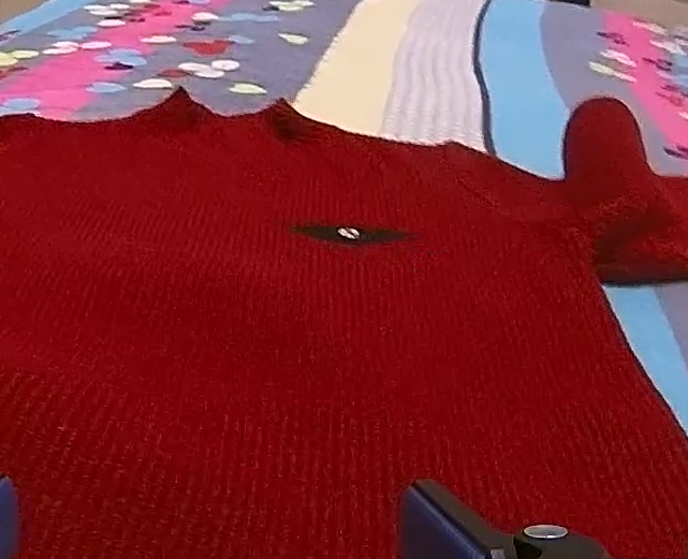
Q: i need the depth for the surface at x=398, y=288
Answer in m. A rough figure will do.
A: 0.47 m
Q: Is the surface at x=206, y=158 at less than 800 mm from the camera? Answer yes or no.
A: Yes
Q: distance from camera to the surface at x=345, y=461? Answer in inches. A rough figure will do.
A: 13 in
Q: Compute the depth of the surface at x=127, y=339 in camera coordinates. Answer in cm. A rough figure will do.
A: 39 cm
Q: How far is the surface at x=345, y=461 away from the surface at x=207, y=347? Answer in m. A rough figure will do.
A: 0.10 m
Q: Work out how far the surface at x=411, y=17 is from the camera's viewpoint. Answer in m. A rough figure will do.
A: 1.25 m
